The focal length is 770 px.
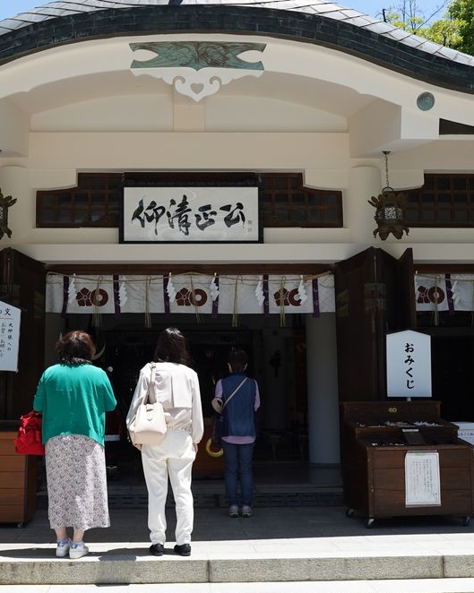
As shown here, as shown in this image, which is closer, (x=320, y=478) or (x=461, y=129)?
(x=461, y=129)

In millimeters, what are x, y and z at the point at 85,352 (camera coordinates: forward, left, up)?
(6117, 1214, -449)

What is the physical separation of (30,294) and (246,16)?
154 inches

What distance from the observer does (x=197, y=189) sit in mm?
9235

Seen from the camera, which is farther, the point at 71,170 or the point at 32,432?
the point at 71,170

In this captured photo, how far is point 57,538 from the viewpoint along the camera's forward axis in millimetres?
5833

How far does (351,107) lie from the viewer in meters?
9.14

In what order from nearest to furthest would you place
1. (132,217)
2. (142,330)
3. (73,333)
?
(73,333) → (132,217) → (142,330)

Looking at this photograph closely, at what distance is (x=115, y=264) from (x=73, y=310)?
845 millimetres

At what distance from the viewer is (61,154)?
30.2ft

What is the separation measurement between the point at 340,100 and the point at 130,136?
252cm

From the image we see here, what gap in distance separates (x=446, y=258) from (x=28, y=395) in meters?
5.24

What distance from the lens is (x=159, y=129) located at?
30.4ft

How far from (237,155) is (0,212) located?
114 inches

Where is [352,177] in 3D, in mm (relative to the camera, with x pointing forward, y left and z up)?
(9460, -1401, 1445)

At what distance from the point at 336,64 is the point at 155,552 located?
5074mm

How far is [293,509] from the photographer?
8587mm

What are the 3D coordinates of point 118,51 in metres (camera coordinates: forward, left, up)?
(7.67, 1.19, 2.46)

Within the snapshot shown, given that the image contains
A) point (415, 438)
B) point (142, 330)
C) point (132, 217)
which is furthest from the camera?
point (142, 330)

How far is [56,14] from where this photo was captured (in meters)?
7.56

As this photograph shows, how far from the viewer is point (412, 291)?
29.2 ft

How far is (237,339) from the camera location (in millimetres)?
17422

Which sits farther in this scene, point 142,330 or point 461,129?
point 142,330
